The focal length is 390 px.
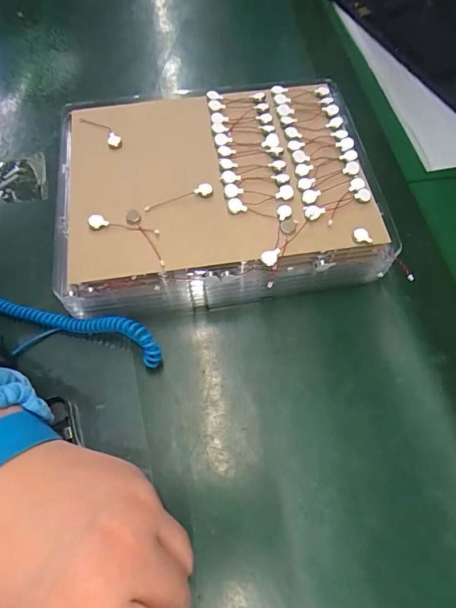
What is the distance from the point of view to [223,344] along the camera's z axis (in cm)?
25.5

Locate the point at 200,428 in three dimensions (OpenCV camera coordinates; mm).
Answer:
(-16, 74, 233)

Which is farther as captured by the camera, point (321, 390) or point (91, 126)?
point (91, 126)

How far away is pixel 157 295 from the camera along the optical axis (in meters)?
0.248

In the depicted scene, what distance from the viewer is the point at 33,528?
0.143m

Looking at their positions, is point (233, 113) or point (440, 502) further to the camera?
point (233, 113)

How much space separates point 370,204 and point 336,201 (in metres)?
0.023

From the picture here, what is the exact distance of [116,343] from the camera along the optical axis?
273 millimetres

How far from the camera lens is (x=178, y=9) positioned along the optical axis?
380 mm

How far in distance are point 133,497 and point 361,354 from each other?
0.514ft

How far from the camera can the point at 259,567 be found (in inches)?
7.98

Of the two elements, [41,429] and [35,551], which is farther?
[41,429]

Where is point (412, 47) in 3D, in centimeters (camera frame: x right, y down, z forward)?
(18.3, -25.4, 38.8)

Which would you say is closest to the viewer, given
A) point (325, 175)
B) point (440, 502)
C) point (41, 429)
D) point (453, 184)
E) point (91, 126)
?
point (41, 429)

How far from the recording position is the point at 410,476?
0.222 meters

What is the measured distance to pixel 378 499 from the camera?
8.51 inches

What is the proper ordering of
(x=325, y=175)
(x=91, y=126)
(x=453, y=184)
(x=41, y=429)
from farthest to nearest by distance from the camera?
(x=453, y=184)
(x=91, y=126)
(x=325, y=175)
(x=41, y=429)

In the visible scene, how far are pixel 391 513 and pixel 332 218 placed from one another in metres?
0.172

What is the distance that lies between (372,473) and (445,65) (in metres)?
0.374

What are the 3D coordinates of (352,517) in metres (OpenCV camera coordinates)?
(0.067, 0.115, 0.212)

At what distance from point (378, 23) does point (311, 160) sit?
0.792ft

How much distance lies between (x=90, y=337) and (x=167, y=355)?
0.188ft

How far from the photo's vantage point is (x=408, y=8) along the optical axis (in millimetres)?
397
